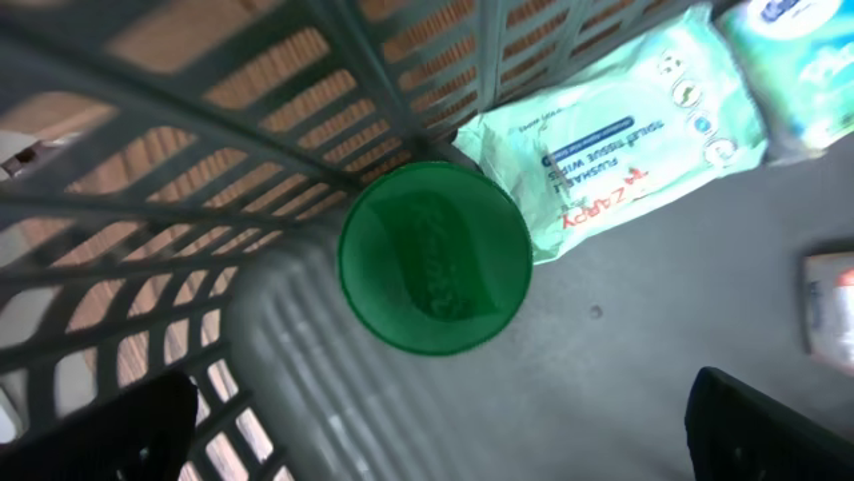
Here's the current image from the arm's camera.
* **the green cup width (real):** 65mm
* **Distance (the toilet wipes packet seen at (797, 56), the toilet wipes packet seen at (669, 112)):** 56mm
